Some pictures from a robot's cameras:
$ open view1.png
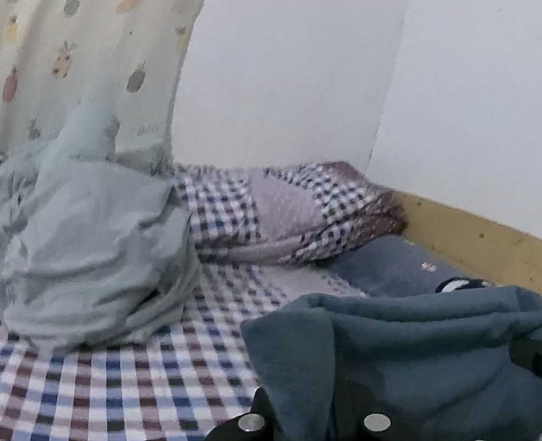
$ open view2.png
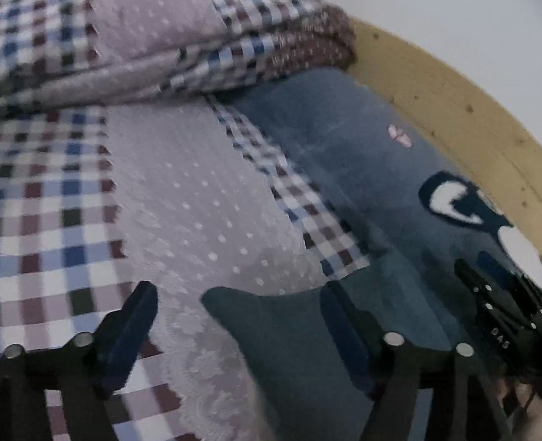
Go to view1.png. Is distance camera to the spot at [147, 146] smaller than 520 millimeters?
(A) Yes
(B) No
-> (B)
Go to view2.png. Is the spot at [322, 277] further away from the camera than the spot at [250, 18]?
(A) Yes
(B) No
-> (B)
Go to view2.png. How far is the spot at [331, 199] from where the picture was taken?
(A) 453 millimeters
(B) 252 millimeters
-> (A)
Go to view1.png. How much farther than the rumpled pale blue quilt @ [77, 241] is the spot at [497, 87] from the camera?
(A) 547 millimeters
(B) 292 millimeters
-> (A)
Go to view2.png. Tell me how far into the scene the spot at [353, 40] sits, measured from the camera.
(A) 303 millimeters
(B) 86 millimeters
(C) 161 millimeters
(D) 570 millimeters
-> (D)
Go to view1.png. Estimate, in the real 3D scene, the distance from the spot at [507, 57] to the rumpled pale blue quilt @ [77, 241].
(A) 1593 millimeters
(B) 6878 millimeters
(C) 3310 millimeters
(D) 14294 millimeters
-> (A)
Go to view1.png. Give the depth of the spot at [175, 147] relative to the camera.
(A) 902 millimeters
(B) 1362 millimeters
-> (B)
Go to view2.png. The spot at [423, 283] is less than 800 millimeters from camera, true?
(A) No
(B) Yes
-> (B)
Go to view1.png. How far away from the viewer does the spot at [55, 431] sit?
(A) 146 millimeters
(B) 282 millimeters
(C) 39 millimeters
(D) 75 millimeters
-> (B)
